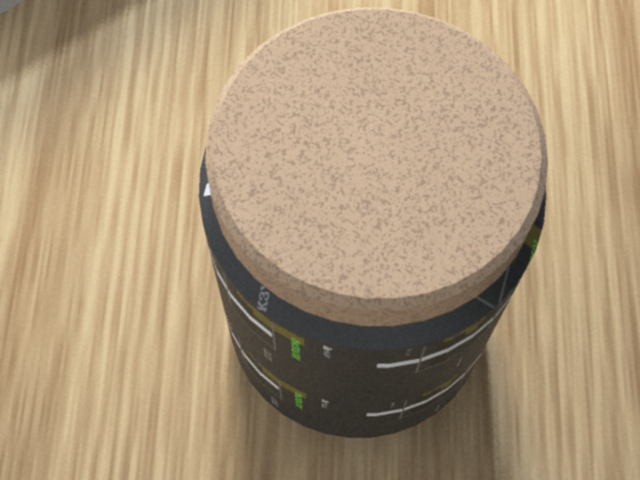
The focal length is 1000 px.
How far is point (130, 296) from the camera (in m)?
0.348
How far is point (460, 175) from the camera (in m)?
0.229
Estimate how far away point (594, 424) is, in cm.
33.1
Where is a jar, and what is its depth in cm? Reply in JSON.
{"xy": [369, 214], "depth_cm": 22.5}
